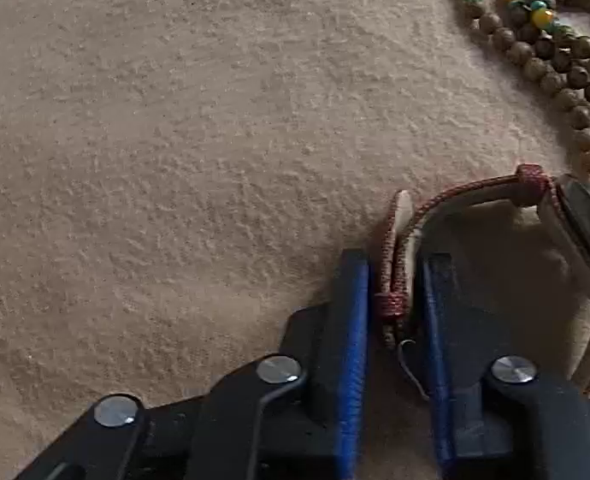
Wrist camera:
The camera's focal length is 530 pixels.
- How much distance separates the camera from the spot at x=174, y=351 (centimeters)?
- 12.4 cm
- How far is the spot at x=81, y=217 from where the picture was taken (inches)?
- 5.3 in
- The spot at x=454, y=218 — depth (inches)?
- 5.0 in
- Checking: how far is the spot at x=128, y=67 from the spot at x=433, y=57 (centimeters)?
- 8.9 cm
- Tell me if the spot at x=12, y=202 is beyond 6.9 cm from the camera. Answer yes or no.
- yes
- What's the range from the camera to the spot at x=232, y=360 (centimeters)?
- 12.3 cm
